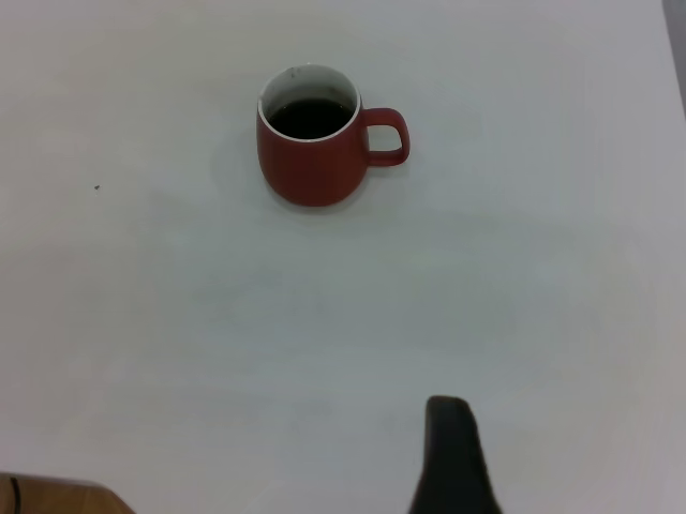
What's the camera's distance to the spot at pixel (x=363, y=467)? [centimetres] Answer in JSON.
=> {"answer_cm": 46.3}
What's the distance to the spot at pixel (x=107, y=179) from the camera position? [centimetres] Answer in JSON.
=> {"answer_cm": 58.2}
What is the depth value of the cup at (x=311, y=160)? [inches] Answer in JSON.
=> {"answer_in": 20.0}
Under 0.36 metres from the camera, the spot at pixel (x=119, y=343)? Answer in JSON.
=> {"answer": false}
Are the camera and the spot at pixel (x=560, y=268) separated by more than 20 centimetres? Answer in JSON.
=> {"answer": true}
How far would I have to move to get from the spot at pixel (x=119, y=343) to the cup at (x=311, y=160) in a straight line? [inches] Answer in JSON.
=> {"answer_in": 8.1}
